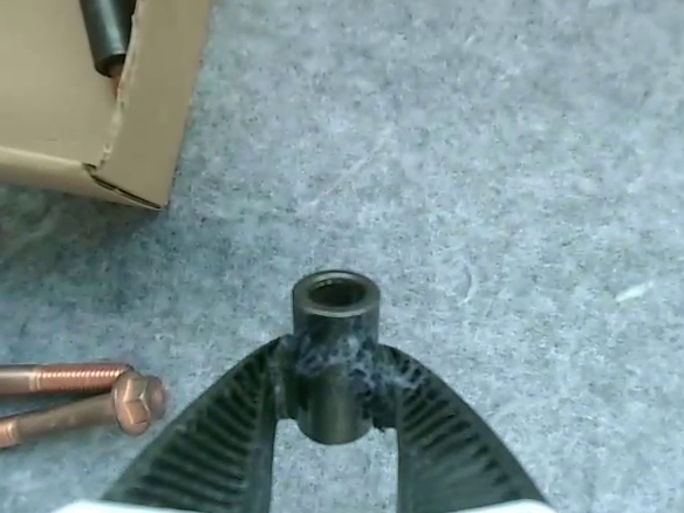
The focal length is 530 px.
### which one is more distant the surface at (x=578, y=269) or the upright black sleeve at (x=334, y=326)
surface at (x=578, y=269)

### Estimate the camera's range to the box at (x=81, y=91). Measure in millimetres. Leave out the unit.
187

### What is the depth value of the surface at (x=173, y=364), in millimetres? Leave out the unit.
179

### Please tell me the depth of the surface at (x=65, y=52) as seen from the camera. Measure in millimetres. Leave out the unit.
189

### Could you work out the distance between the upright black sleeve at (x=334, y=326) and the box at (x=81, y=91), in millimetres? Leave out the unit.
139

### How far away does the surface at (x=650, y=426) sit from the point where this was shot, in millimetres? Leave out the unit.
169

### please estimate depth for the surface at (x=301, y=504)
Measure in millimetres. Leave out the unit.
173

